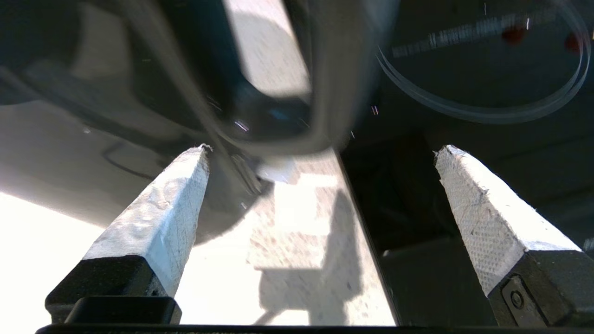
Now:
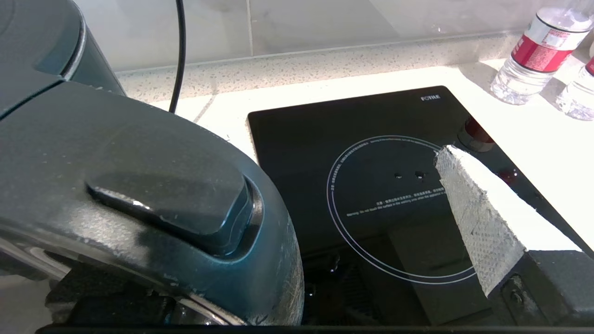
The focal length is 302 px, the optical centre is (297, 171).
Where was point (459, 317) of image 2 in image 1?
[528, 149]
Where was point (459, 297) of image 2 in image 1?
[528, 130]
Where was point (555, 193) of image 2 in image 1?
out of view
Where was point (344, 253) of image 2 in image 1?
[390, 90]
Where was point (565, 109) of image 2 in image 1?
out of view
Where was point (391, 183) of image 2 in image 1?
[446, 15]
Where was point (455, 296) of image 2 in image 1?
[524, 129]
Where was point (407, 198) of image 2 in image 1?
[466, 31]
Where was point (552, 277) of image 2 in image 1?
on the gripper
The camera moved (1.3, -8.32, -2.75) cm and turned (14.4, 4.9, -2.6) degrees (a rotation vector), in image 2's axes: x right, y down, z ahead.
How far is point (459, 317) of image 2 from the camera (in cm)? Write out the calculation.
Match in image 1: (528, 149)
Lens distortion: small
Without the rotation = (528, 149) rotated by (-14.4, -4.9, 2.6) degrees = (492, 234)
Disparity in y = 234 - 317 = -83 px
Pixels from centre = 234 - 171 = 63 px
Depth = (focal length · move down - pixels from centre · move ahead) / disparity = (302 · (-8.32) - 63 · (-2.75)) / (-83) = (-2512.64 - (-173.25)) / (-83) = -2339.39 / (-83) = 28.2 cm
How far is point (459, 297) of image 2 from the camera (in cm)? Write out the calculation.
Match in image 1: (528, 130)
Lens distortion: small
Without the rotation = (528, 130) rotated by (-14.4, -4.9, 2.6) degrees = (490, 216)
Disparity in y = 216 - 297 = -81 px
Pixels from centre = 216 - 171 = 45 px
Depth = (focal length · move down - pixels from centre · move ahead) / disparity = (302 · (-8.32) - 45 · (-2.75)) / (-81) = (-2512.64 - (-123.75)) / (-81) = -2388.89 / (-81) = 29.5 cm
